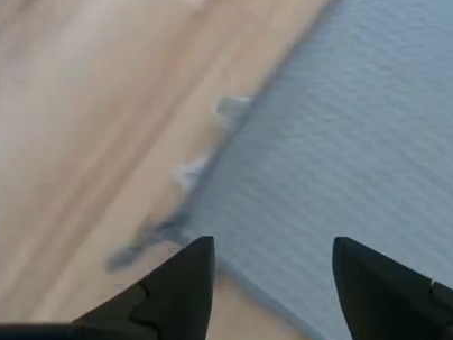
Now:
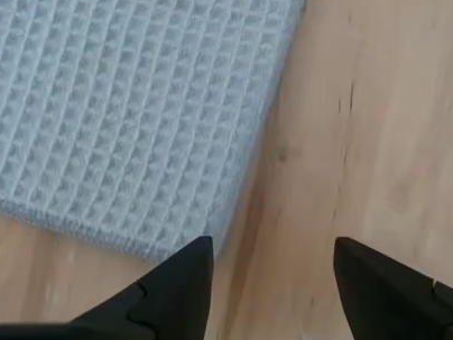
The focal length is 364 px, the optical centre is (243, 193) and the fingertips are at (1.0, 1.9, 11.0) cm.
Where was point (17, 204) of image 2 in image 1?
[315, 333]
